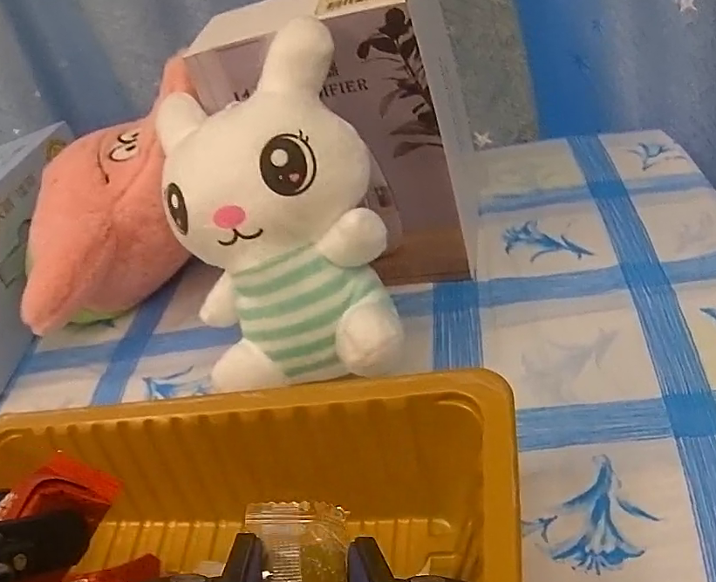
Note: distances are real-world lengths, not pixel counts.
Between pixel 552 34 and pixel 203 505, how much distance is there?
0.468 metres

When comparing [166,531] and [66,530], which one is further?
[166,531]

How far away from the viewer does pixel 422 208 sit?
1.278 feet

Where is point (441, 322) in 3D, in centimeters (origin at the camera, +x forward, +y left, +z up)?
(38.8, -5.0, -1.8)

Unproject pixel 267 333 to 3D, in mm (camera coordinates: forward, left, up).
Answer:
(344, 48, -22)

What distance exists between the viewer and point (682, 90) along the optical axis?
1.655ft

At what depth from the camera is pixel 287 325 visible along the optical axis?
337 millimetres

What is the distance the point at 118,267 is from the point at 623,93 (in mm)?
447

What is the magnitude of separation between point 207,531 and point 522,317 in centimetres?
21.2

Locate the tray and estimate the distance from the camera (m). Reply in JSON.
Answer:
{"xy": [499, 456], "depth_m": 0.218}

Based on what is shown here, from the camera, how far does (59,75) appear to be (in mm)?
711

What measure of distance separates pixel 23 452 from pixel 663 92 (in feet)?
1.840

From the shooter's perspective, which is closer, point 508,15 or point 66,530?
point 66,530

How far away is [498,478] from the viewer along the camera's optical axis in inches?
8.34

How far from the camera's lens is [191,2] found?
0.611 metres

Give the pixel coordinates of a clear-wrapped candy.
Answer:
(298, 574)

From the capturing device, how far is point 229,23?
1.228ft

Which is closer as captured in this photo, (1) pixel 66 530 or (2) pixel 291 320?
(1) pixel 66 530

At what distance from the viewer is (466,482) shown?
0.251 metres
